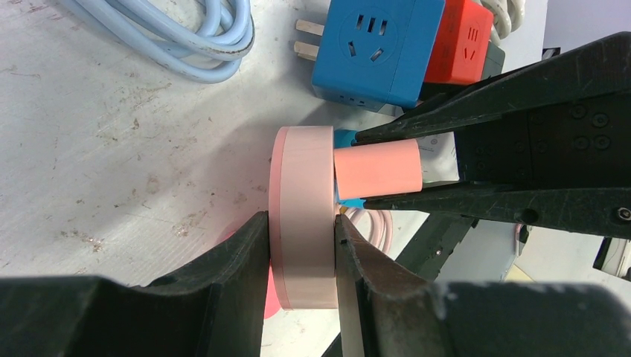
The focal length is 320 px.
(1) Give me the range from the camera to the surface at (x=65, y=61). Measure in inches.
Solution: 5.2 inches.
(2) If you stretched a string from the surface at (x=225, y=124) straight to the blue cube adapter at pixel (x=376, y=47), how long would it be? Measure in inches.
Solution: 3.7 inches.
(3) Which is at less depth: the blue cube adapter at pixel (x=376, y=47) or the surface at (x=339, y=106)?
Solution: The blue cube adapter at pixel (x=376, y=47).
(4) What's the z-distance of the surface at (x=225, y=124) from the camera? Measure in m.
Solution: 0.188 metres.
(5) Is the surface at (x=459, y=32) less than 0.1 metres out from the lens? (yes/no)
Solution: No.
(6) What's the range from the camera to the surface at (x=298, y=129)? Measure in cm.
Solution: 16.3 centimetres.
